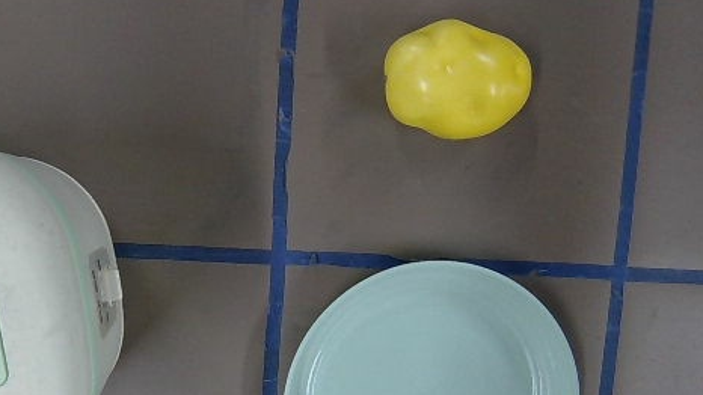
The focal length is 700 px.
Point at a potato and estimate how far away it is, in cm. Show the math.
Location: (457, 82)
Edge pixels: (385, 55), (524, 106)
Size in the image = √((524 - 385)² + (106 - 55)²) = 148 px
True size ≈ 9.1 cm
Distance from the camera = focal length × true size / size in the image = 700 × 9.1 / 148 = 43.0 cm
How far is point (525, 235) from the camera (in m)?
0.481
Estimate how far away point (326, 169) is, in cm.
46.7
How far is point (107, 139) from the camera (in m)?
0.455
